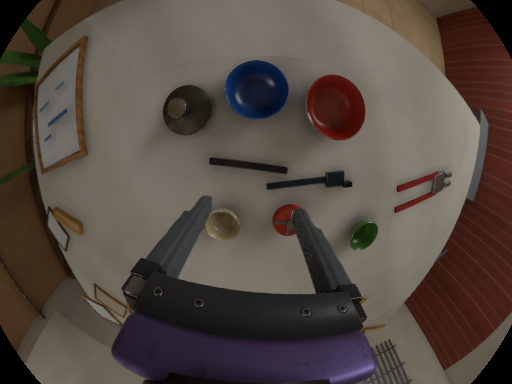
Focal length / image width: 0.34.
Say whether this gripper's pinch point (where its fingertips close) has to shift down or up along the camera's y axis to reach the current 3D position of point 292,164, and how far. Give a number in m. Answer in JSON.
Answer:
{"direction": "up", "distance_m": 0.075}

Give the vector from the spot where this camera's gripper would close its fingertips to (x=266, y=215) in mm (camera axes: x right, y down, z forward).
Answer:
(27, 36, 227)

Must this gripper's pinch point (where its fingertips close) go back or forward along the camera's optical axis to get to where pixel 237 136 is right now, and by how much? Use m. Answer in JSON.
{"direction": "forward", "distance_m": 0.161}

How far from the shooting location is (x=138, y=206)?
0.375 meters

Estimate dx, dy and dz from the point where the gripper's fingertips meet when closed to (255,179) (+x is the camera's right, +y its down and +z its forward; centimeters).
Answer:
(0.2, -4.4, 19.5)

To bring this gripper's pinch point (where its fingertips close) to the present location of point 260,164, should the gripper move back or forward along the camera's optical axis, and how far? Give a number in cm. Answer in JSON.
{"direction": "forward", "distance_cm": 17.4}

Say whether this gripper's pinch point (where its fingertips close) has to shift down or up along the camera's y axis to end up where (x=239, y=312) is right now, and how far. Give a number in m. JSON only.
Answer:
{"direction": "down", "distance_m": 0.021}

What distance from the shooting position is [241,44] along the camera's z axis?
0.257m

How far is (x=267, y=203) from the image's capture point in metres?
0.383

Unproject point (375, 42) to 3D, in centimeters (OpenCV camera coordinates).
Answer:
(29.5, -37.0, 24.0)

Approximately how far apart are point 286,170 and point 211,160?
0.499 ft

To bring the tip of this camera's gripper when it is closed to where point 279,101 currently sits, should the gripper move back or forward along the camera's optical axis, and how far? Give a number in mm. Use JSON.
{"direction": "forward", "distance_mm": 116}

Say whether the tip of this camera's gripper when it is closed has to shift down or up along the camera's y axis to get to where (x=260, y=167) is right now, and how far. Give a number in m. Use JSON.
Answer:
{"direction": "up", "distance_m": 0.066}

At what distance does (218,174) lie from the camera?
0.355 meters

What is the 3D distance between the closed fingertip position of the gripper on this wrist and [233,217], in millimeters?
224

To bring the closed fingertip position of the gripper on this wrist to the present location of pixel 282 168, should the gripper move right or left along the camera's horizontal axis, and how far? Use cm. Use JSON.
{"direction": "right", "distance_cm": 5.6}

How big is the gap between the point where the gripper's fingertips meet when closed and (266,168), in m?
0.190

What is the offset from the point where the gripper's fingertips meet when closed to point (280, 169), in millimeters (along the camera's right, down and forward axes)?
(52, -63, 179)
